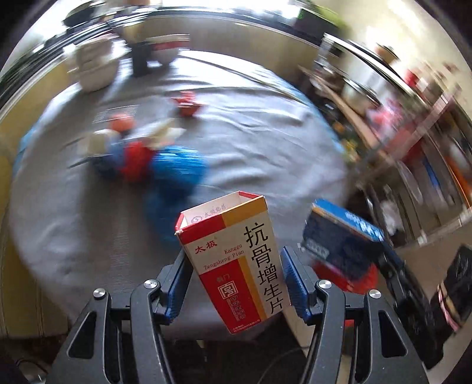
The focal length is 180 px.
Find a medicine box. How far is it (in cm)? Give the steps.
Location: (236, 260)
Endpoints: (198, 277), (276, 244)
Size in the image = sqrt((276 - 198)^2 + (277 - 244)^2) = 85 px
Actual size: about 4.6 cm
Depth = focal length * actual size / size in the image = 180 * 4.6 / 85 = 9.7 cm
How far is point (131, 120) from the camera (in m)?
0.29
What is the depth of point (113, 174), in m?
0.21
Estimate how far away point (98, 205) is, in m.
0.20
